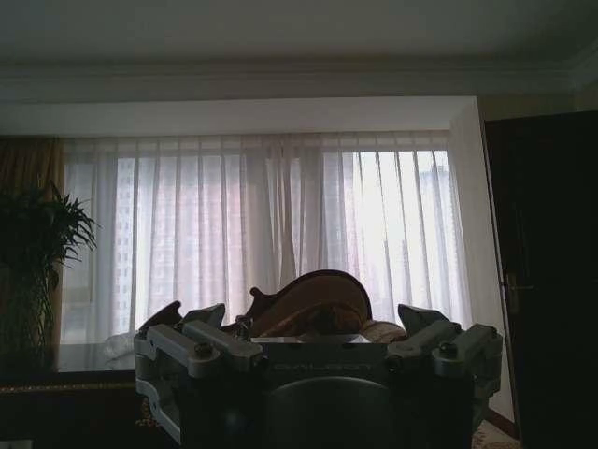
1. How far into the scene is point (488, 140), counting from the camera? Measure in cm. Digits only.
231.8
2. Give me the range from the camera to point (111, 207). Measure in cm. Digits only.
320.0
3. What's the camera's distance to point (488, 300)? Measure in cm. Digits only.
244.5
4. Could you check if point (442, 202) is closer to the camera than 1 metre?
No.
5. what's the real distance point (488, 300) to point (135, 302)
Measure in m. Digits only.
2.727
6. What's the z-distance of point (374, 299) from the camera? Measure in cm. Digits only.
316.3
